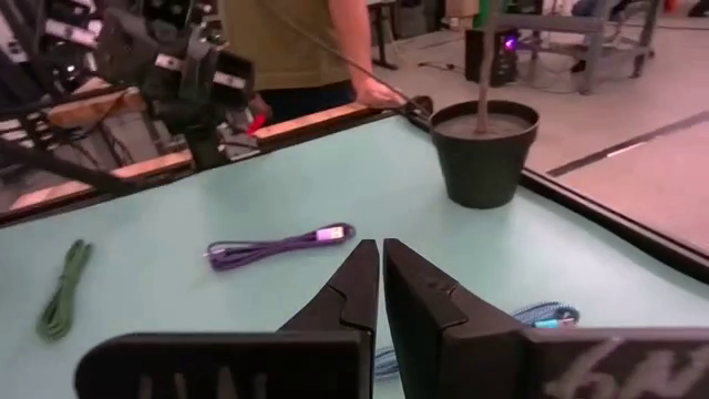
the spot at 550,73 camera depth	3716mm.
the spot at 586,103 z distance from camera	2965mm.
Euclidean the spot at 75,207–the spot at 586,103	3469mm.
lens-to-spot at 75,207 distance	578mm.
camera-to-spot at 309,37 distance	818mm.
